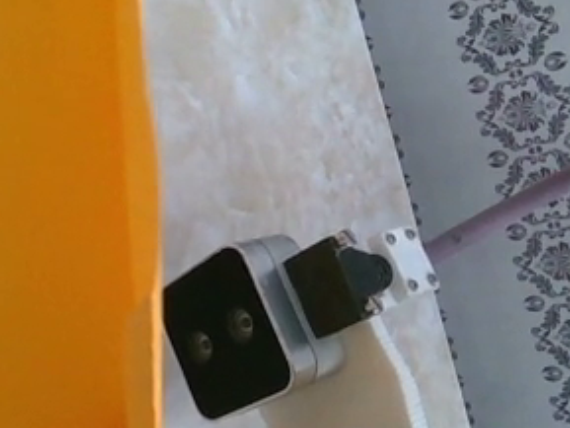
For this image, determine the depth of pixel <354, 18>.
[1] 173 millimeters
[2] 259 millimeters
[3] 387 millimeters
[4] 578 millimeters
[4] 578 millimeters
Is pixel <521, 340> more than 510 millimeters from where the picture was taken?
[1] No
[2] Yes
[2] Yes
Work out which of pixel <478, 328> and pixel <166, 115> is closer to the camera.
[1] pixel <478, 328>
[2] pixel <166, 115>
[2] pixel <166, 115>
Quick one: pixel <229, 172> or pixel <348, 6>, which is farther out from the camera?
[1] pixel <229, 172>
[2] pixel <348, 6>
[2] pixel <348, 6>
